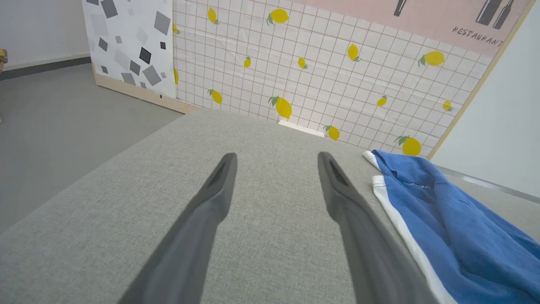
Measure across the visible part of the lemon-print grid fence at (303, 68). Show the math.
True size ≈ 123.8 cm
Edges: (175, 35), (459, 110)
Apparent size = √((459 - 175)² + (110 - 35)²) = 294 px
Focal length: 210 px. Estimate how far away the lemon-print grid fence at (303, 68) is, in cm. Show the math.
Distance = focal length · true size / apparent size = 210 · 123.8 / 294 = 88.4 cm
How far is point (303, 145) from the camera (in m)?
0.41
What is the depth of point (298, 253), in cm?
21.4
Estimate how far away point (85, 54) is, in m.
1.45
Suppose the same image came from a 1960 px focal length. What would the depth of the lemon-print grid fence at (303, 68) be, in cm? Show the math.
Distance = focal length · true size / apparent size = 1960 · 123.8 / 294 = 825.3 cm
